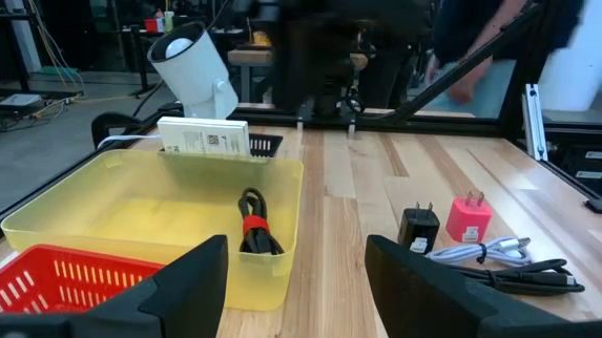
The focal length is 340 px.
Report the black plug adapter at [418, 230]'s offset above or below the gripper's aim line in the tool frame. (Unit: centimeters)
down: 10.0 centimeters

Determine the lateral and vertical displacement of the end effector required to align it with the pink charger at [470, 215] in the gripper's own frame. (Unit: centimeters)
right: 20.9 centimeters, down: 9.5 centimeters

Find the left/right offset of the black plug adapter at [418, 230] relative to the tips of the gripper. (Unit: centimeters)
right: 14.3 centimeters

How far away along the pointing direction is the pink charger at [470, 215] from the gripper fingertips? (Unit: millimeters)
244 millimeters

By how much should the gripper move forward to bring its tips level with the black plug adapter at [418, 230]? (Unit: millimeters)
220 millimeters

